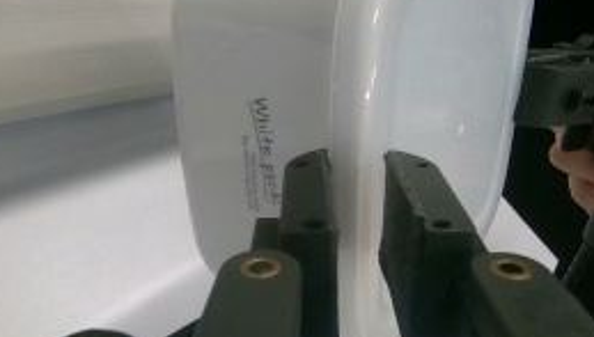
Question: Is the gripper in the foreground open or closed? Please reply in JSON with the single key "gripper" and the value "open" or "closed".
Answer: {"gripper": "open"}

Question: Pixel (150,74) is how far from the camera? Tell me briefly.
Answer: Estimated at 32.2 centimeters.

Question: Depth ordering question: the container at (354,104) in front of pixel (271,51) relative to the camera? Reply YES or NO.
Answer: YES

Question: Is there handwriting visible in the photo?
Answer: Yes, there is.

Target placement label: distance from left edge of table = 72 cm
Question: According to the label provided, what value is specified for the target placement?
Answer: The specified value is 72 cm from the left edge of the table.

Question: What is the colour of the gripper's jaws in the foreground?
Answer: The gripper's jaws are black.

